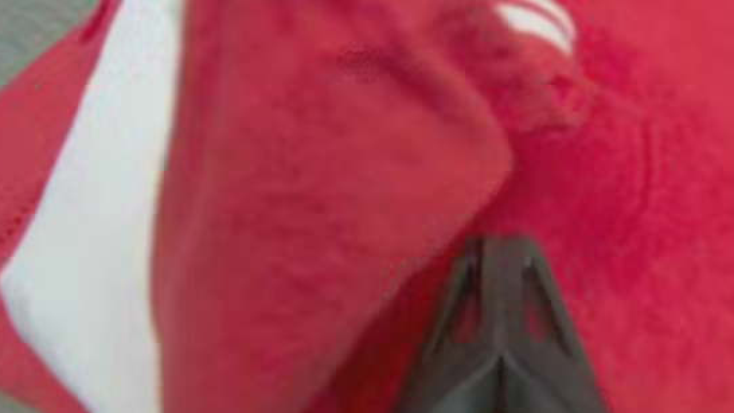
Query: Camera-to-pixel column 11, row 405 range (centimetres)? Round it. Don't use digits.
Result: Fourteen centimetres.
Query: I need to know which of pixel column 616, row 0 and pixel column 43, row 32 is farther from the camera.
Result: Pixel column 43, row 32.
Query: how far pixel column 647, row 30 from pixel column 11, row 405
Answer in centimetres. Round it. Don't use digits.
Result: Fifteen centimetres.
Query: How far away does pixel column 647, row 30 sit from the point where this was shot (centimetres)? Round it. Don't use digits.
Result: Thirteen centimetres.
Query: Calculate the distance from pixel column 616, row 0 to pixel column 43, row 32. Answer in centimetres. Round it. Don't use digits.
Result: Thirteen centimetres.
